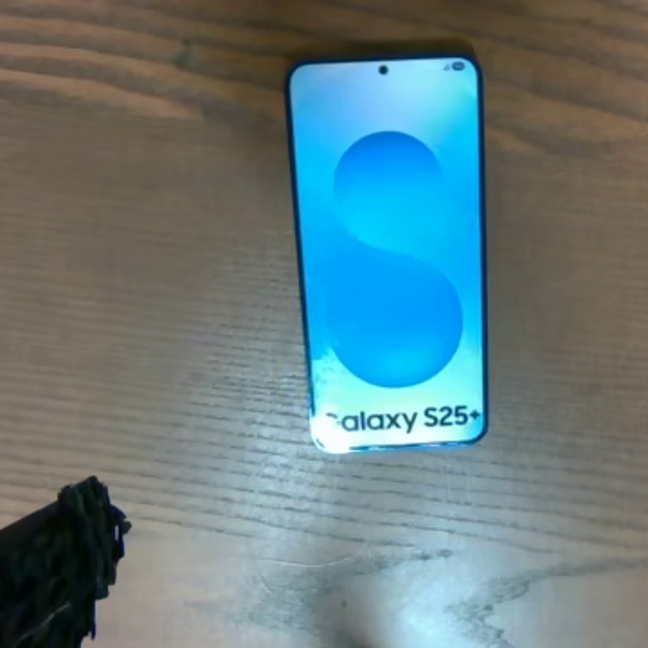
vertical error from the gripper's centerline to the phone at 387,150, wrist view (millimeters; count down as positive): -33
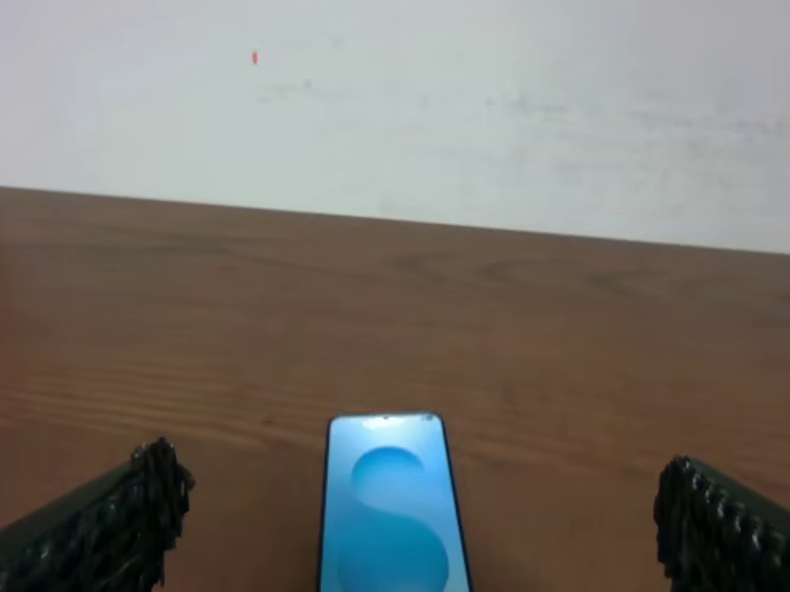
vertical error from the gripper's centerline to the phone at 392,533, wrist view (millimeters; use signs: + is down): 163
